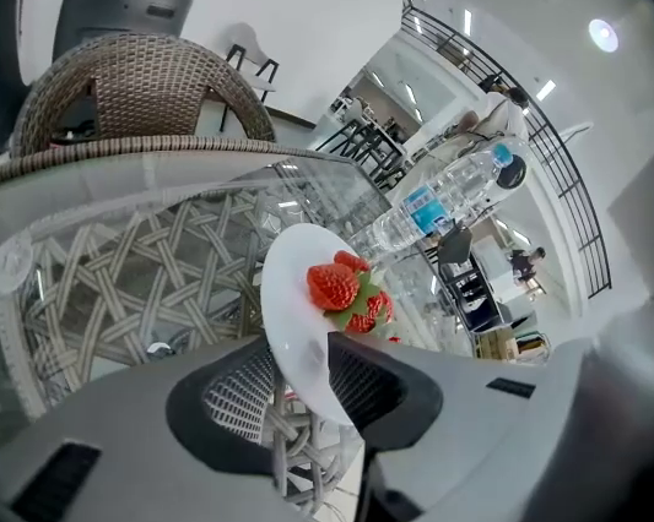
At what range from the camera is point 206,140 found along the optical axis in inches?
4.95

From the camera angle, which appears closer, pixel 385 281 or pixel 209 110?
pixel 385 281

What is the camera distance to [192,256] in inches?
3.89

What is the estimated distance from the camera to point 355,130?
5.604 ft

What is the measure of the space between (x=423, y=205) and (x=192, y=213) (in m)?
0.257

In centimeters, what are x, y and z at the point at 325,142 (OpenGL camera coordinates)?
(1.6, 139.6, -193.9)

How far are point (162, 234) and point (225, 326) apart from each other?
0.071 meters

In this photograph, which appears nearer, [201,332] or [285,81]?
[201,332]

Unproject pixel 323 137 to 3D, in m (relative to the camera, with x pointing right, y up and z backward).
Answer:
(-0.014, 1.859, -2.451)

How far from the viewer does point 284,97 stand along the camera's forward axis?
1559mm

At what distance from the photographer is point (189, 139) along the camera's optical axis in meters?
0.112

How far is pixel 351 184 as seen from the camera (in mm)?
331

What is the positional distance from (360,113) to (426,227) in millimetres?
2107

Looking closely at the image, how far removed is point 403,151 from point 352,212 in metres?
1.828

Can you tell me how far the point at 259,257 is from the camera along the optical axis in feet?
0.445

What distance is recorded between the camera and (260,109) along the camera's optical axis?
1.193ft

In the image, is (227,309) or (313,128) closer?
(227,309)
